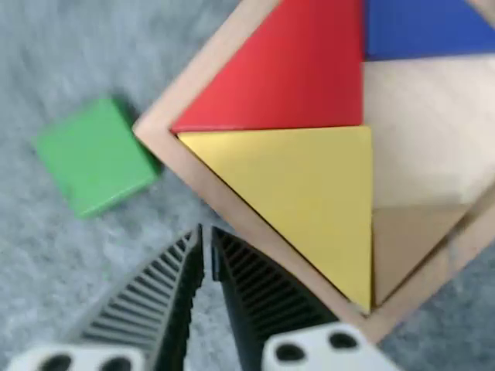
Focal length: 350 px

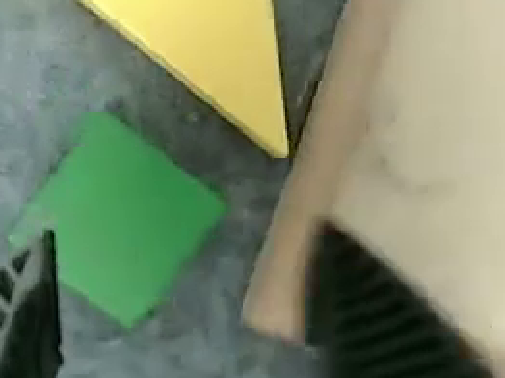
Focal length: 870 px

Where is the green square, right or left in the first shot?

left

